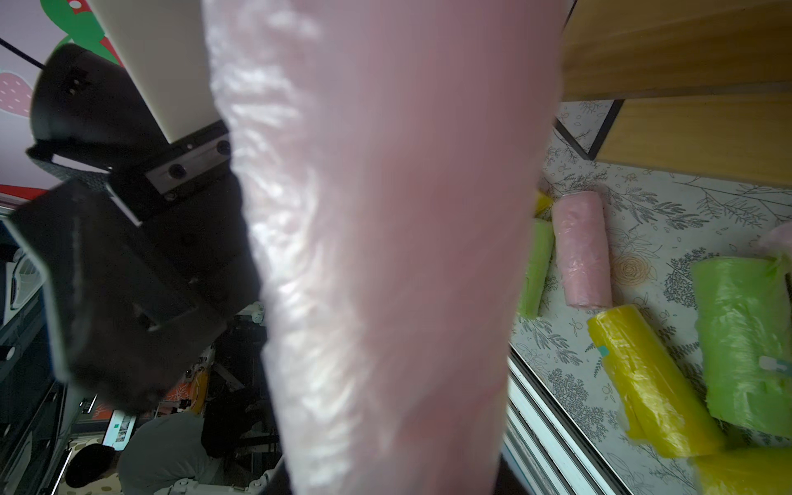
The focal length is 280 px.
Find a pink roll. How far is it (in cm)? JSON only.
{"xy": [578, 219], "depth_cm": 36.7}
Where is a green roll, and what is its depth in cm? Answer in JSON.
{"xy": [543, 227], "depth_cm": 40.7}
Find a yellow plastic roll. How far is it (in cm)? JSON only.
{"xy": [669, 420], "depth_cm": 26.2}
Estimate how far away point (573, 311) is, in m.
0.388
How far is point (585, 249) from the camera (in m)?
0.352
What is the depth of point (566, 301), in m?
0.362
